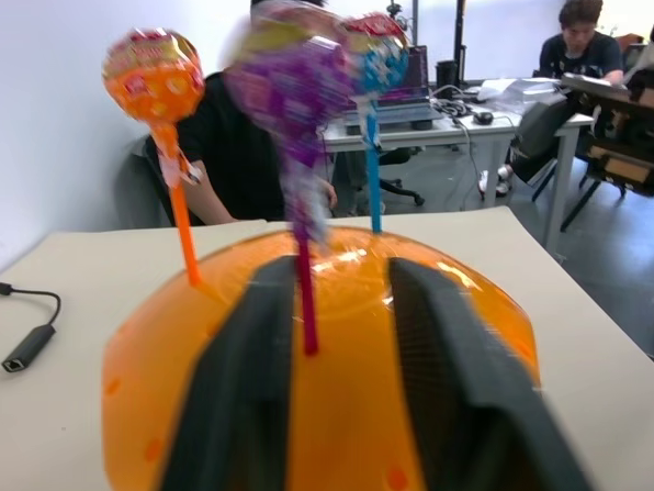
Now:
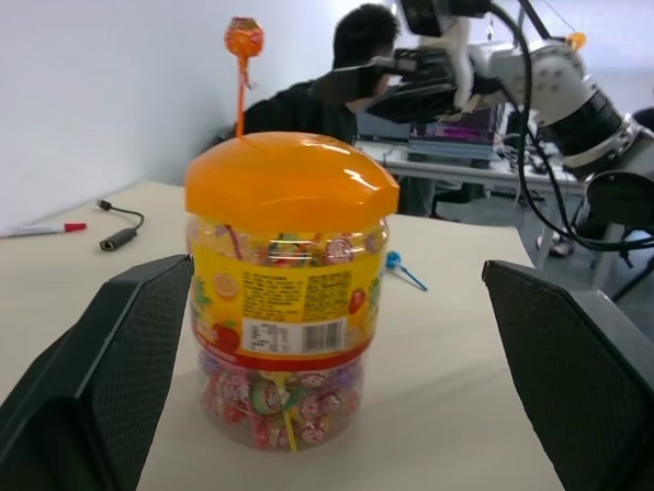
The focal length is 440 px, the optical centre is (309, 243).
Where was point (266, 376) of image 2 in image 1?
out of view
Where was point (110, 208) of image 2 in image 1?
[11, 291]
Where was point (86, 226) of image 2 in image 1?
out of view
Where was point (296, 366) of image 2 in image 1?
out of view
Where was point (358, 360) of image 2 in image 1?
out of view
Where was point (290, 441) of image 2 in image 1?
out of view
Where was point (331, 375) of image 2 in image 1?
out of view
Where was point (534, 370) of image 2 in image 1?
on the gripper
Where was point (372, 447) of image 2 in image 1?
out of view
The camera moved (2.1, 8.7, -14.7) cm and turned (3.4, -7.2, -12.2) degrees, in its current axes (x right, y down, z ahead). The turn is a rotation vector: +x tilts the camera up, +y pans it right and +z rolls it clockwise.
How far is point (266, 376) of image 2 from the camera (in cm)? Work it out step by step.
Same point in image 1: out of view, so can't triangulate
Estimated depth ≈ 27.4 cm
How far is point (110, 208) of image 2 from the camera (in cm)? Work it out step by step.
Same point in image 1: (11, 291)
Lens distortion: small
Corrected for the turn = (11, 291) rotated by (-3.4, 7.2, 12.2) degrees = (79, 259)
Disparity in y = 259 − 208 = 51 px
Pixels from centre = 259 − 243 = 16 px
Depth = (focal length × move down − pixels from centre × move ahead) ÷ disparity = (440 × 8.7 − 16 × (-14.7)) ÷ 51 = (3828 − (-235.2)) ÷ 51 = 4063.2 ÷ 51 = 79.7 cm
